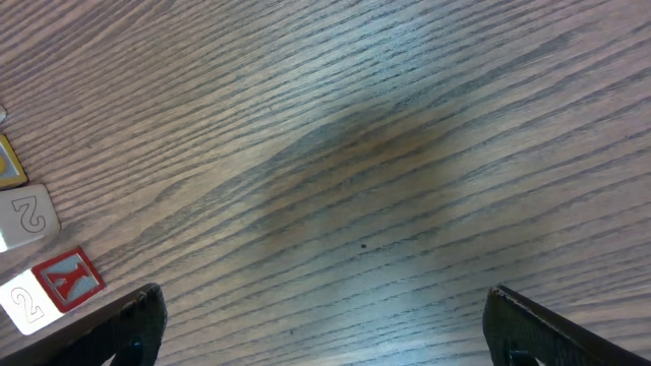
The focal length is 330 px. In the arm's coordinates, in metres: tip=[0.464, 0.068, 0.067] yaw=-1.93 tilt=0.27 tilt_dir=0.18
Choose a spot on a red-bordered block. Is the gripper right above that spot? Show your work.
Red-bordered block: pixel (66, 275)
Where the gripper would land: (343, 222)
Gap right in the image ≈ -0.152 m
Gap up in the image ≈ -0.035 m
Image right, in the arm's axes = (cos(yaw), sin(yaw)) = (cos(-1.93), sin(-1.93)) = (-0.352, -0.936)
Image up, in the arm's axes = (-sin(yaw), cos(yaw)) = (0.936, -0.352)
Move = gap right × image right + gap up × image up = -0.152 × (-0.352, -0.936) + (-0.035) × (0.936, -0.352) = (0.021, 0.155) m
Target = tip + move = (0.464, 0.068) + (0.021, 0.155) = (0.485, 0.223) m
Length of the move = √(0.021² + 0.155²) = 0.156 m
Lined up (within 0.02 m)? 0.156 ≥ 0.02, so no
